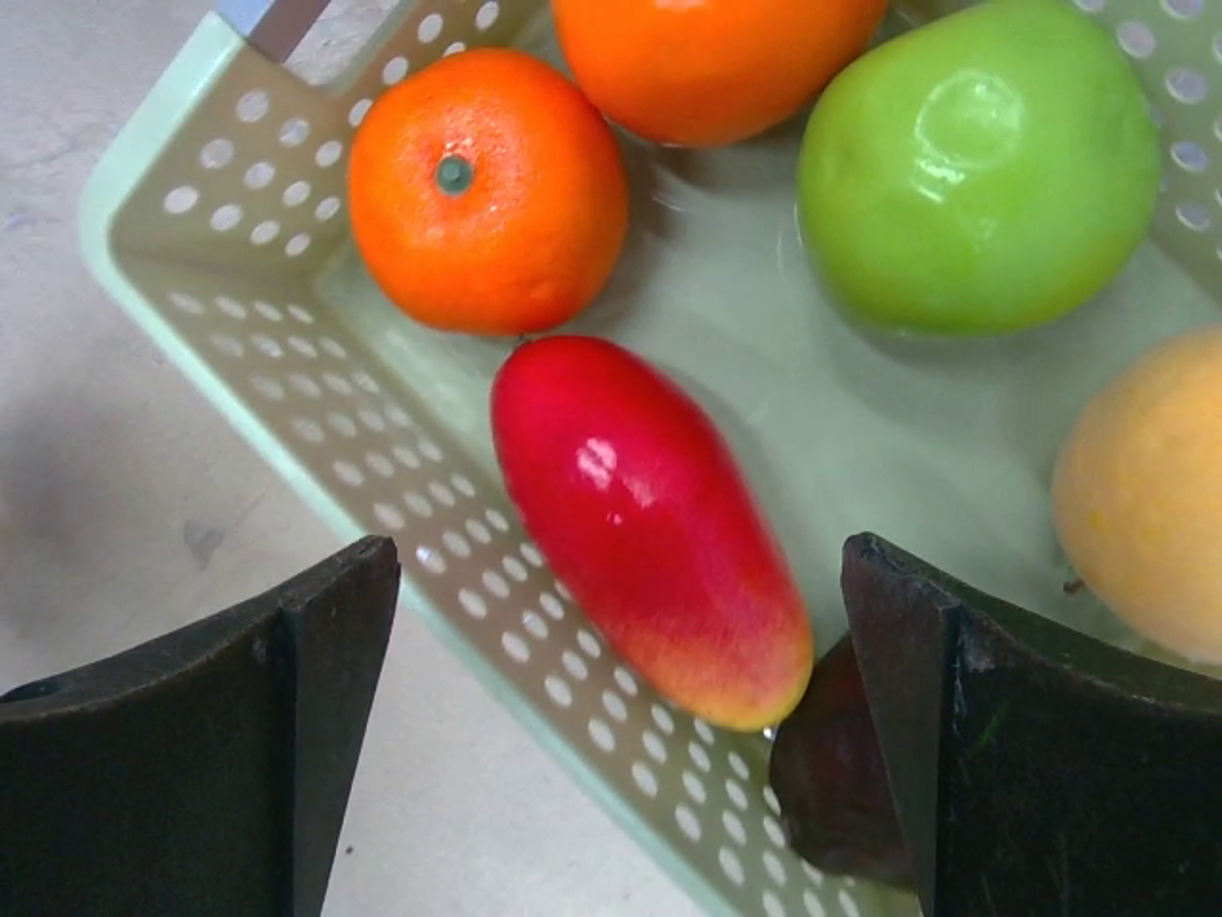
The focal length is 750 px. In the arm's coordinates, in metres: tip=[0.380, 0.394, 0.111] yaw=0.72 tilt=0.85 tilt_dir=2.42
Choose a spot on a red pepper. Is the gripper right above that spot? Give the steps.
Red pepper: at (640, 518)
Where the gripper would land: (638, 529)
Gap right in the image ≈ 0.001 m
Gap up in the image ≈ 0.002 m
Image right, in the arm's axes = (cos(yaw), sin(yaw)) = (cos(0.72), sin(0.72)) = (0.752, 0.659)
Image up, in the arm's axes = (-sin(yaw), cos(yaw)) = (-0.659, 0.752)
Move = gap right × image right + gap up × image up = 0.001 × (0.752, 0.659) + 0.002 × (-0.659, 0.752) = (-0.001, 0.002) m
Goal = tip + move = (0.380, 0.394) + (-0.001, 0.002) = (0.379, 0.396) m
Distance to move = √((-0.001)² + 0.002²) = 0.002 m
Lined up (within 0.02 m)? 0.002 < 0.02, so yes
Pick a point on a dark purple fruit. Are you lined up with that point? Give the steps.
Dark purple fruit: at (841, 784)
Where the gripper would land: (638, 529)
Gap right in the image ≈ 0.048 m
Gap up in the image ≈ -0.063 m
Image right, in the arm's axes = (cos(yaw), sin(yaw)) = (cos(0.72), sin(0.72)) = (0.752, 0.659)
Image up, in the arm's axes = (-sin(yaw), cos(yaw)) = (-0.659, 0.752)
Move = gap right × image right + gap up × image up = 0.048 × (0.752, 0.659) + (-0.063) × (-0.659, 0.752) = (0.078, -0.016) m
Goal = tip + move = (0.380, 0.394) + (0.078, -0.016) = (0.458, 0.378) m
Distance to move = √(0.078² + (-0.016)²) = 0.080 m
Lined up (within 0.02 m)? 0.080 ≥ 0.02, so no
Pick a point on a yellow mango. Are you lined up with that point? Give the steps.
Yellow mango: at (1144, 488)
Where the gripper would land: (638, 529)
Gap right in the image ≈ 0.109 m
Gap up in the image ≈ 0.011 m
Image right, in the arm's axes = (cos(yaw), sin(yaw)) = (cos(0.72), sin(0.72)) = (0.752, 0.659)
Image up, in the arm's axes = (-sin(yaw), cos(yaw)) = (-0.659, 0.752)
Move = gap right × image right + gap up × image up = 0.109 × (0.752, 0.659) + 0.011 × (-0.659, 0.752) = (0.075, 0.080) m
Goal = tip + move = (0.380, 0.394) + (0.075, 0.080) = (0.455, 0.474) m
Distance to move = √(0.075² + 0.080²) = 0.110 m
Lined up (within 0.02 m)? 0.110 ≥ 0.02, so no
